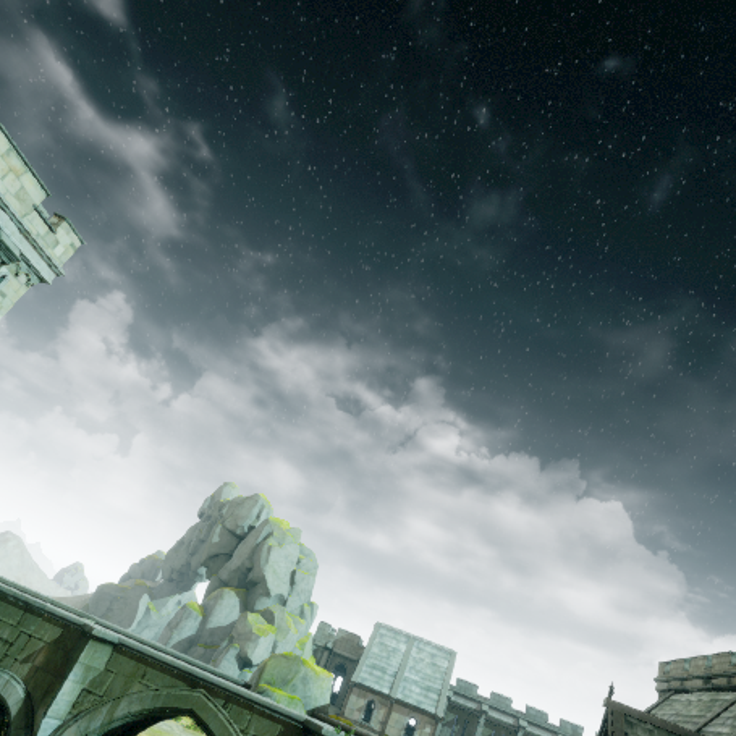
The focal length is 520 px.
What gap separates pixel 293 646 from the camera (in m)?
47.5

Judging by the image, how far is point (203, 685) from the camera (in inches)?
708

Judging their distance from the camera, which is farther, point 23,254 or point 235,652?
point 235,652

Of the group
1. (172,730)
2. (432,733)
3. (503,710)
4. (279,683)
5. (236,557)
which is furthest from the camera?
(236,557)

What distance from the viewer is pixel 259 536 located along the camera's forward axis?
54360mm

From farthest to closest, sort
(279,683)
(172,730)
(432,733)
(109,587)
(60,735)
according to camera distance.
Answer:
(109,587)
(432,733)
(172,730)
(279,683)
(60,735)

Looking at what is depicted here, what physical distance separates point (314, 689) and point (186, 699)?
17.7ft

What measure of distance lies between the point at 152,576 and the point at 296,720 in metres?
64.7

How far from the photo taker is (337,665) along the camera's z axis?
50.2m

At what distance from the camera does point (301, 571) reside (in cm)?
5303

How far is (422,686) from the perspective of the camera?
45043 millimetres

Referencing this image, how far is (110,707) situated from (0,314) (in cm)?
1435

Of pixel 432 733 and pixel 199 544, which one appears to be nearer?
pixel 432 733

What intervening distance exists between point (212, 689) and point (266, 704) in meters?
2.09

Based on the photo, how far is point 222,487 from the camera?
72.4 m

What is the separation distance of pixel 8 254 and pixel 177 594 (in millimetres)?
60429

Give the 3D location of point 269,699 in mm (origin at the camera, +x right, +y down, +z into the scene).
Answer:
(-3578, 12208, 17849)

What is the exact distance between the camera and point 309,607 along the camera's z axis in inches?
2053

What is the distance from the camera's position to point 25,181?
18.7 metres

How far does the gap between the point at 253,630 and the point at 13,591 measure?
2907 cm

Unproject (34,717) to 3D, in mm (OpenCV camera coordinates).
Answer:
(-11842, 12573, 17828)

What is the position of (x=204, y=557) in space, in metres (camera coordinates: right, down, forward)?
(-18.20, 21.68, 57.14)

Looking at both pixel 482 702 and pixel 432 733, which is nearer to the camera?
pixel 432 733
